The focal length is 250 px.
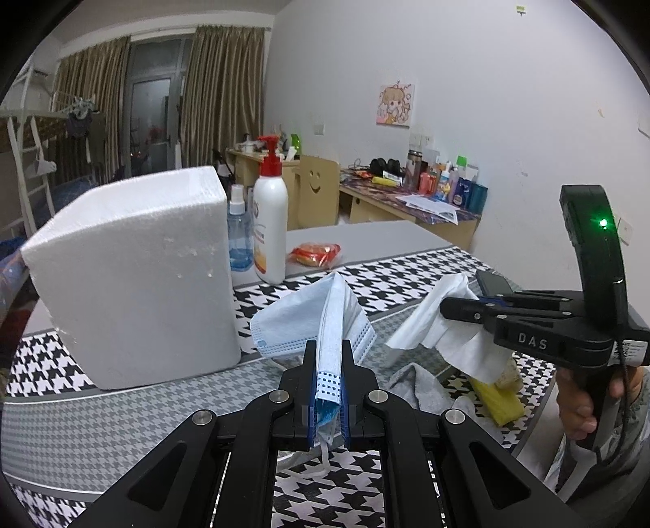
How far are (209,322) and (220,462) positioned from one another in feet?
0.45

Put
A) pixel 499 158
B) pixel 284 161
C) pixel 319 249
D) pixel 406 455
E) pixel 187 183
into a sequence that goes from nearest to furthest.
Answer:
pixel 406 455, pixel 187 183, pixel 319 249, pixel 499 158, pixel 284 161

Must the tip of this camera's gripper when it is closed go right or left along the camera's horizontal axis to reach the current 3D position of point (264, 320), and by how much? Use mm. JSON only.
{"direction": "left", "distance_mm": 43}

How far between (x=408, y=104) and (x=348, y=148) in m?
0.66

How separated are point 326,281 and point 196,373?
15.9 cm

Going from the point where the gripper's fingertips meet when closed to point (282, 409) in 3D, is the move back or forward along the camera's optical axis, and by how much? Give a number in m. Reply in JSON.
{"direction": "back", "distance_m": 0.056}

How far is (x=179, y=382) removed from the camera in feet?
0.64

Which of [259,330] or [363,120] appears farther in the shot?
[363,120]

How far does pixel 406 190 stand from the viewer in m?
1.14

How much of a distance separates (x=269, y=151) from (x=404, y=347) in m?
0.26

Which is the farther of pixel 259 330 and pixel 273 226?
pixel 273 226

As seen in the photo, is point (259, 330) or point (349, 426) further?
point (259, 330)

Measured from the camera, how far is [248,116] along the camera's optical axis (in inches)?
114.38

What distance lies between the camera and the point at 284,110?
2462 millimetres

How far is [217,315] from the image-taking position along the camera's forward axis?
0.18 m

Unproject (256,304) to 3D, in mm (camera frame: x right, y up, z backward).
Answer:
(-89, -28, -307)

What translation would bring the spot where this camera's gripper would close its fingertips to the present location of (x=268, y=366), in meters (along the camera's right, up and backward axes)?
(-0.057, -0.048, -0.101)

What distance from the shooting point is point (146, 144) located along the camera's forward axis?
95.57 inches

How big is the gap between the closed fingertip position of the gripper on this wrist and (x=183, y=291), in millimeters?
107

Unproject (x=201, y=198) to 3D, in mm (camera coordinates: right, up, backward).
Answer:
(-80, 54, -139)

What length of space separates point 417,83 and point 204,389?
1.70 m

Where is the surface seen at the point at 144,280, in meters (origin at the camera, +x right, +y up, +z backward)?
(-0.122, 0.002, -0.135)

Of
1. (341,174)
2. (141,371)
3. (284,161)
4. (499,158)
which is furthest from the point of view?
(284,161)

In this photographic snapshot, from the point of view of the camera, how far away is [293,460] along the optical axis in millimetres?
155

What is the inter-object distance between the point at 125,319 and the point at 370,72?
1999mm

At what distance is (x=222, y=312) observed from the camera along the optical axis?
0.18 metres

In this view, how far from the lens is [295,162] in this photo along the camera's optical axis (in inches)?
66.94
